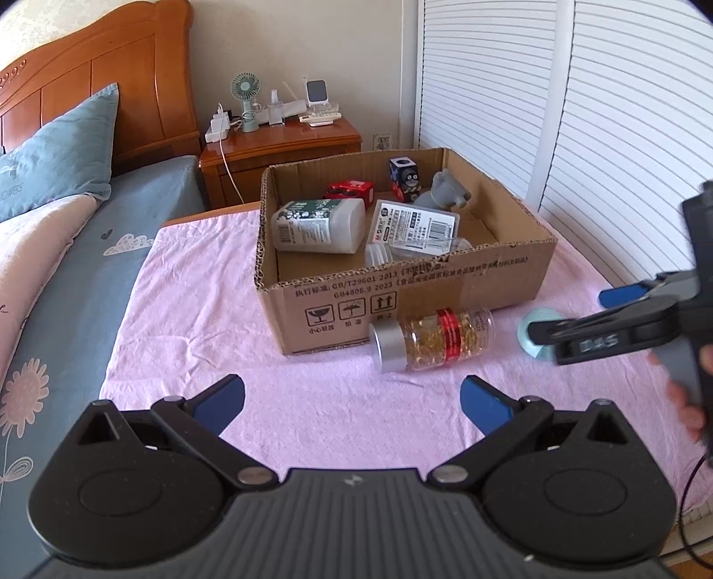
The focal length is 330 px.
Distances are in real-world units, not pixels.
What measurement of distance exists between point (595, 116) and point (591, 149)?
0.214ft

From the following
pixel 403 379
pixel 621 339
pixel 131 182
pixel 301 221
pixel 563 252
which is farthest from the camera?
pixel 131 182

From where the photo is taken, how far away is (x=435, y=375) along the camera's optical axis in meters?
0.249

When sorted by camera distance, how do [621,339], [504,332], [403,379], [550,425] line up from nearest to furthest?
[550,425], [621,339], [403,379], [504,332]

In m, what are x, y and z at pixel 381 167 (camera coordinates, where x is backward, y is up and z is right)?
(-0.418, 0.175, 0.039)

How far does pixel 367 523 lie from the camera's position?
44 millimetres

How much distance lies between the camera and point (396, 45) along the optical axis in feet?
3.277

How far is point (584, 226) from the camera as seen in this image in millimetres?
516

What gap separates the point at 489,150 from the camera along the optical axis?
2.654 feet

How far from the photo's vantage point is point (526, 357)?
0.254m

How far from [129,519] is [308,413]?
0.200 m

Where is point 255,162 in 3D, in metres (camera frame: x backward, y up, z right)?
(-0.842, 0.379, -0.270)

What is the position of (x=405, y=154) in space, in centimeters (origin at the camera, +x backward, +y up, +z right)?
(-41.3, 19.5, 7.2)

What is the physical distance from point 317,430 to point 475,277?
0.166 metres

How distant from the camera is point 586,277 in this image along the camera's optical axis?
0.317 metres

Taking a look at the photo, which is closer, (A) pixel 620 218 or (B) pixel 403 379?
(B) pixel 403 379

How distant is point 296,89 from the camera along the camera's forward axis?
1.048m

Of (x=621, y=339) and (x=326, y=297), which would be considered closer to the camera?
(x=621, y=339)

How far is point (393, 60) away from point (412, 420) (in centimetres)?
131.0

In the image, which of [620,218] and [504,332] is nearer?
[504,332]

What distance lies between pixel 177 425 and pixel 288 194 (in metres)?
0.380

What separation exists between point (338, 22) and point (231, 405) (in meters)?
1.309

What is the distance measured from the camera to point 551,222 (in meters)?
0.609
